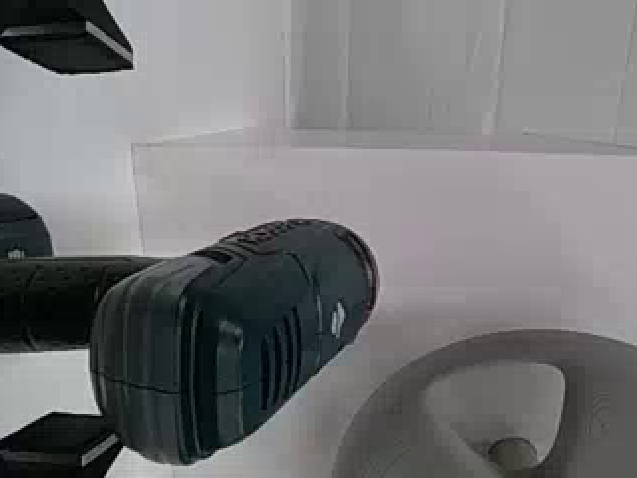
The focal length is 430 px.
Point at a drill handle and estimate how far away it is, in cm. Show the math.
Pixel: (62, 303)
Edge pixels: (71, 258), (72, 348)
Apparent size = sqrt((72 - 71)^2 + (348 - 258)^2) = 90 px
Physical size: about 2.7 cm
Depth = focal length * physical size / apparent size = 430 * 2.7 / 90 = 12.9 cm
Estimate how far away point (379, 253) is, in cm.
31.4
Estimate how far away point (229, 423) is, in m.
0.086
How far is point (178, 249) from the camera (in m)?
0.323
